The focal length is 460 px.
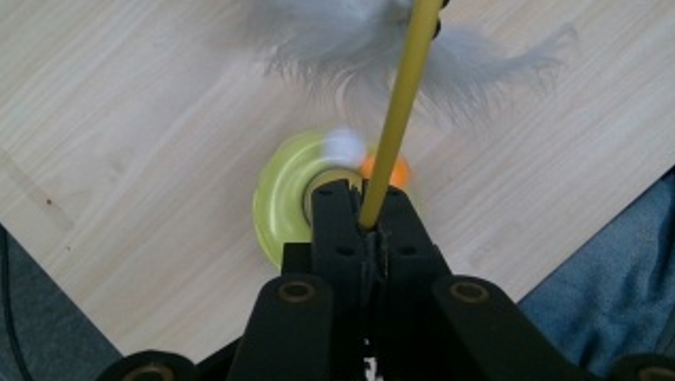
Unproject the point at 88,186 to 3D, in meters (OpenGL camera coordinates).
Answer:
(-0.161, 0.003, -0.289)

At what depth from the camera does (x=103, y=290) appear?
0.292m

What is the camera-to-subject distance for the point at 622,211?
308mm

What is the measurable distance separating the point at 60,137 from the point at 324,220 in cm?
25.6

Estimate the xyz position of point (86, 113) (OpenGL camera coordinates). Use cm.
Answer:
(-16.1, 4.9, -28.7)

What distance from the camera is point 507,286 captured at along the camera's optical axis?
0.294m

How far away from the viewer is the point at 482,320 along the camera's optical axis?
67 mm

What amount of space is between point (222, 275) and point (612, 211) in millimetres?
247

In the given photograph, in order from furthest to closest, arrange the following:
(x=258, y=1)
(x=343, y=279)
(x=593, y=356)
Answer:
(x=593, y=356)
(x=258, y=1)
(x=343, y=279)

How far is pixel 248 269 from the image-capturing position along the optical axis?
0.957ft

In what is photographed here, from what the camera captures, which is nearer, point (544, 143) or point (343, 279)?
point (343, 279)

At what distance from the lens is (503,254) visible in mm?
293

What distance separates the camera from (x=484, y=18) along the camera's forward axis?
0.286 m

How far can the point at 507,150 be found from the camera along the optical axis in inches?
11.43

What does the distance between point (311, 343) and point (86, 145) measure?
0.280 meters

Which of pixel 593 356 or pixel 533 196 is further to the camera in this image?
pixel 593 356

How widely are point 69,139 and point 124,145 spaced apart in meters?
0.037
